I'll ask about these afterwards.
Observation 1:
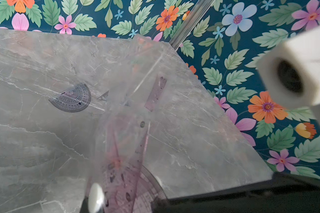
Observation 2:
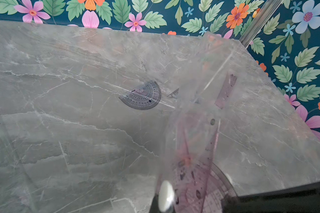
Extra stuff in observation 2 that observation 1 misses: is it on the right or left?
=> Left
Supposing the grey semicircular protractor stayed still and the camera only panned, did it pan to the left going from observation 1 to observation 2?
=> Yes
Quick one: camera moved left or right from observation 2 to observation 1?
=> Right
